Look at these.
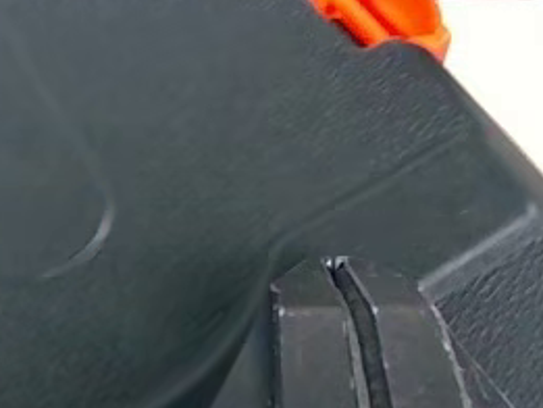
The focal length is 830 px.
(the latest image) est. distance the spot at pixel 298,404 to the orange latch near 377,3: 0.092 m.
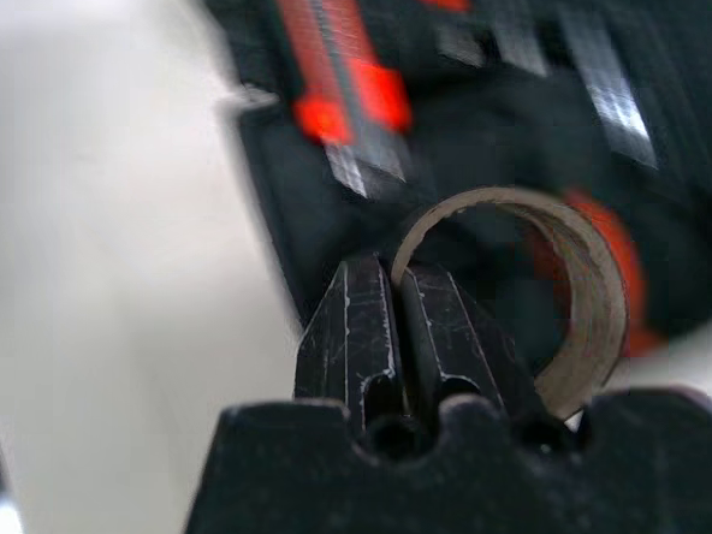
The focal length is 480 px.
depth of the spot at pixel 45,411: 0.141 m.
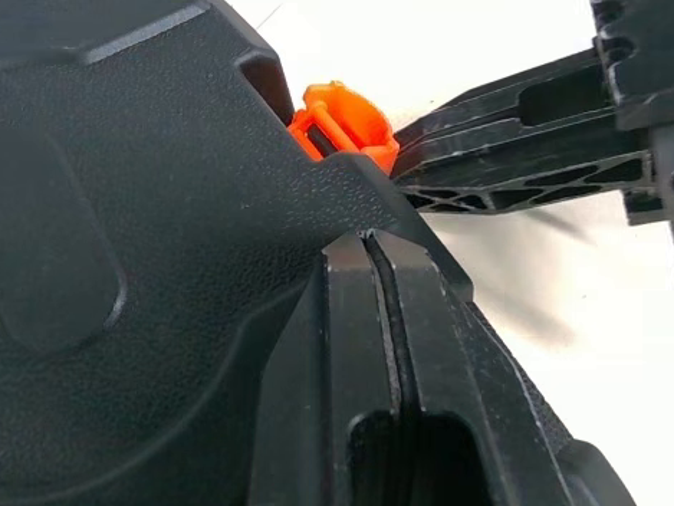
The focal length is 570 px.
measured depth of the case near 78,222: 0.106 m.
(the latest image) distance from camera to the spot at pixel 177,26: 0.135 m.
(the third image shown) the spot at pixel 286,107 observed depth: 0.139 m.
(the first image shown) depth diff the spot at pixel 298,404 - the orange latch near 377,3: -0.076 m.
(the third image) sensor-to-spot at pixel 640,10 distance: 0.121 m.
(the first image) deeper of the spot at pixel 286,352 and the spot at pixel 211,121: The spot at pixel 211,121.
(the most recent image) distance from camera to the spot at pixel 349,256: 0.081 m.
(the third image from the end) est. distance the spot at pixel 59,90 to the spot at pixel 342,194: 0.048 m.
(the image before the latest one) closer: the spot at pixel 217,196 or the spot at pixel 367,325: The spot at pixel 367,325.
